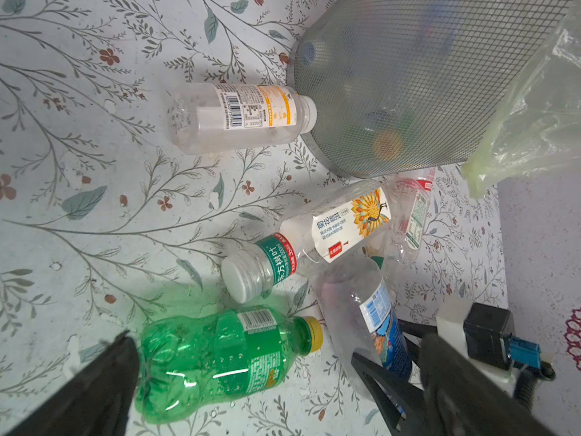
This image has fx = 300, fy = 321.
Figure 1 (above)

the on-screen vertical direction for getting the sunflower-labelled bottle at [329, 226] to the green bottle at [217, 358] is down
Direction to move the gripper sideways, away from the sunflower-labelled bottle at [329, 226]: left.
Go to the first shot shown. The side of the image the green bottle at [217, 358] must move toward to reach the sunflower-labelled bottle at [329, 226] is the right.
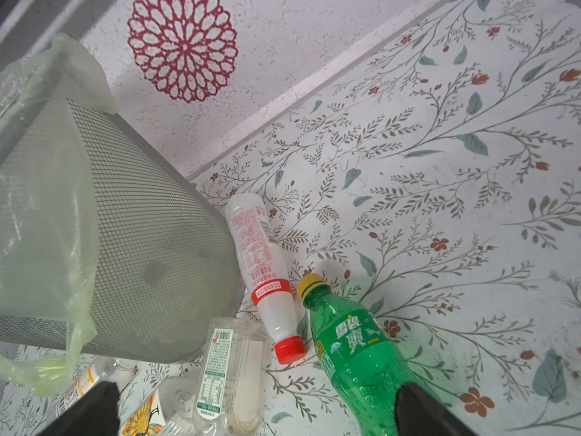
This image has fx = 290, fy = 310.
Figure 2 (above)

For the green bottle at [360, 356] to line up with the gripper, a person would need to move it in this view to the left.
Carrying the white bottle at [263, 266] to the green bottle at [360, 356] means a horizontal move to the right in the frame.
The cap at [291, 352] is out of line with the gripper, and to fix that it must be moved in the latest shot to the left.
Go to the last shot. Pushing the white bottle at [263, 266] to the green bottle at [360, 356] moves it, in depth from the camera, closer
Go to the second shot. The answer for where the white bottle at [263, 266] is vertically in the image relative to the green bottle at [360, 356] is up.
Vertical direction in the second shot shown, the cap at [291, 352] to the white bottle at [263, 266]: up.
